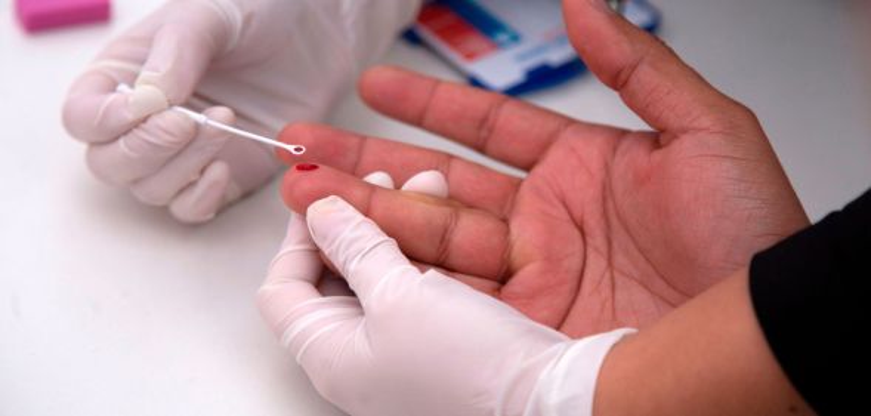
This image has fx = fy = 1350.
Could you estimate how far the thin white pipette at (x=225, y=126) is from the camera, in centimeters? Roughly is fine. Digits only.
44
